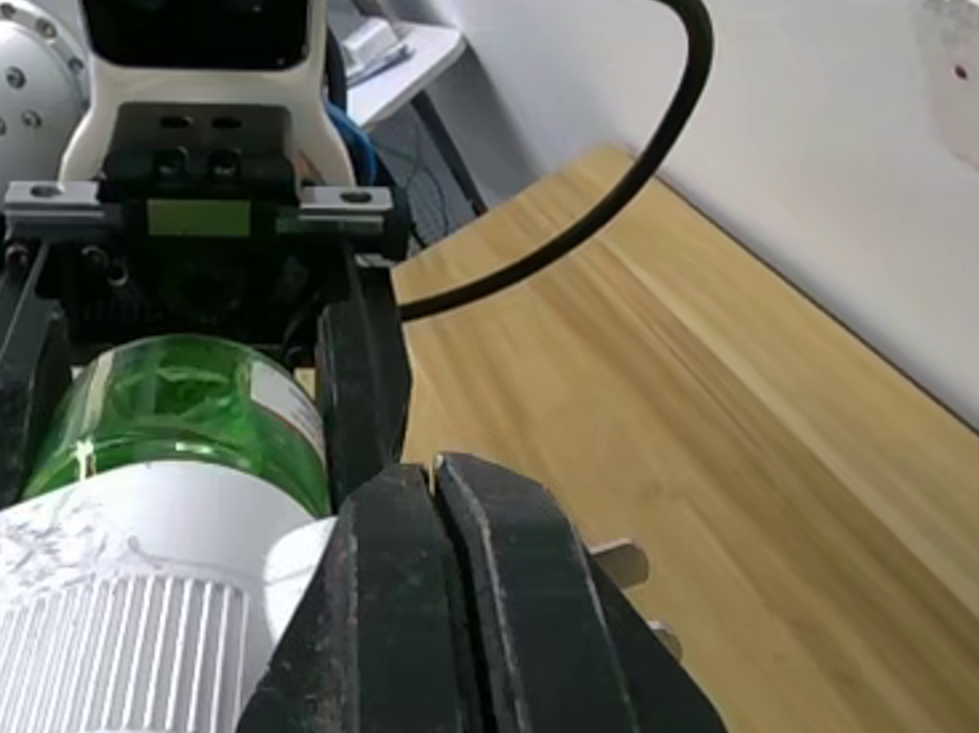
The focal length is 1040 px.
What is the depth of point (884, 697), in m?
0.39
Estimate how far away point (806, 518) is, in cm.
45.3
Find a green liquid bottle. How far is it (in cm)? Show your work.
Position in the image: (206, 401)
Edges: (59, 413), (320, 430)
Size in the image = √((320 − 59)² + (430 − 413)²) = 262 px
Physical size ≈ 4.0 cm
Depth = focal length × physical size / size in the image = 1040 × 4.0 / 262 = 15.9 cm
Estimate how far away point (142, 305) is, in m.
0.20
